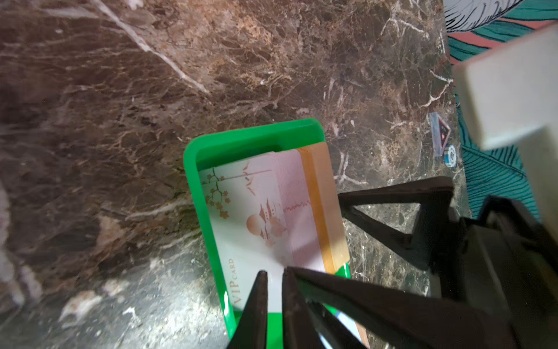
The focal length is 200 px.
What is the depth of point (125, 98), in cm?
11.3
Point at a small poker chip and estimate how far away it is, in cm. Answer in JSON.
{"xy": [450, 155], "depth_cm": 36.7}
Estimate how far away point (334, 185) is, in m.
0.139
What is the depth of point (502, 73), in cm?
6.8
